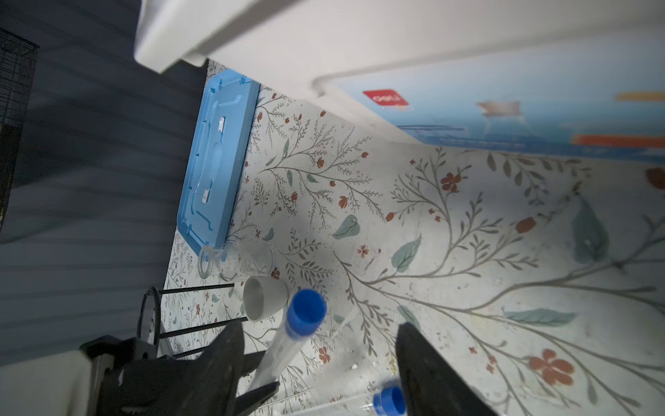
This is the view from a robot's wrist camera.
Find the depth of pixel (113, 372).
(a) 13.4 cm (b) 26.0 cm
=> (a) 13.4 cm
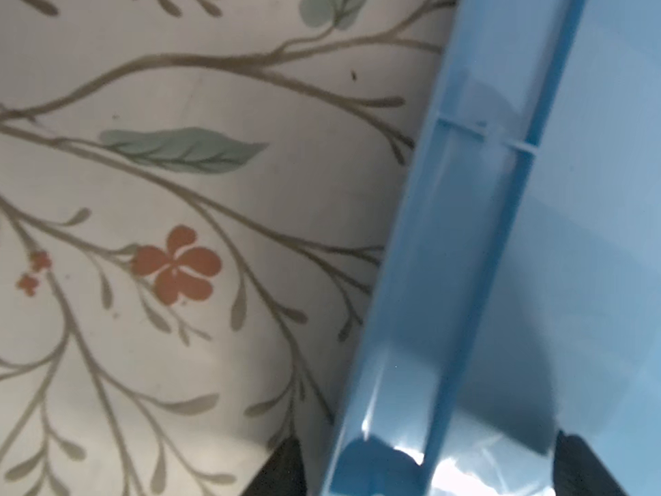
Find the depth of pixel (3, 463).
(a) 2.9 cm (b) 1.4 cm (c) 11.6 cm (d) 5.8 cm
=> (c) 11.6 cm
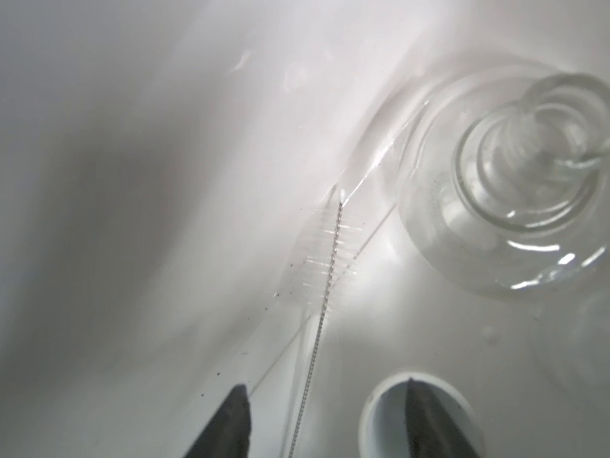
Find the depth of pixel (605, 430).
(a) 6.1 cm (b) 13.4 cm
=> (b) 13.4 cm
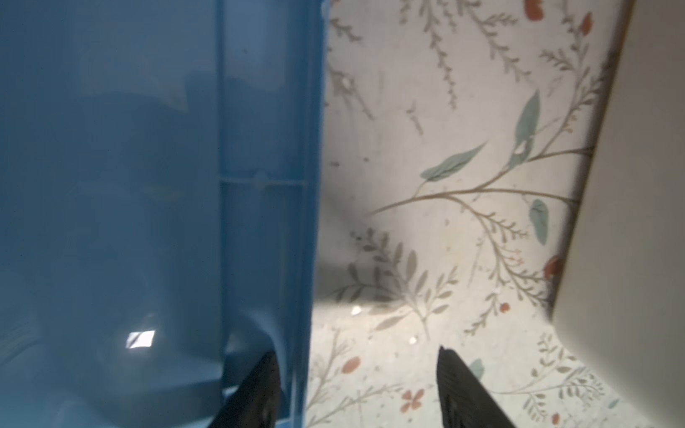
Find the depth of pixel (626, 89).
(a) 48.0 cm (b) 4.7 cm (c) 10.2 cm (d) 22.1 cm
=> (c) 10.2 cm
